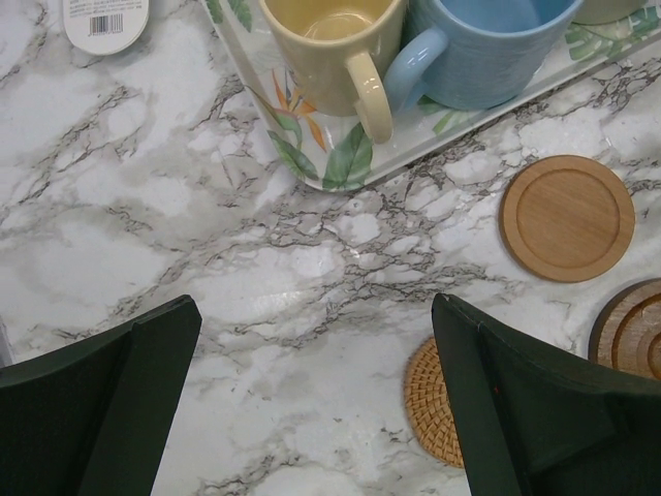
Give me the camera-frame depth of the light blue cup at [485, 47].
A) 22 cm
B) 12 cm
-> A)
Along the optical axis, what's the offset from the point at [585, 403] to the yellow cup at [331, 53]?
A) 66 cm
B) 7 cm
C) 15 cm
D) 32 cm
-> C)
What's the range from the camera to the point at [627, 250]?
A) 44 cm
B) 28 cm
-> B)
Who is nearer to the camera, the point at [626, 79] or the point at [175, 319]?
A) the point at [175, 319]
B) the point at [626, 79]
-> A)
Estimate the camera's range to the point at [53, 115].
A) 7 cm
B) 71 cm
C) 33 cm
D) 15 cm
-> C)
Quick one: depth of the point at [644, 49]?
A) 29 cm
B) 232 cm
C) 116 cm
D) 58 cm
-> A)
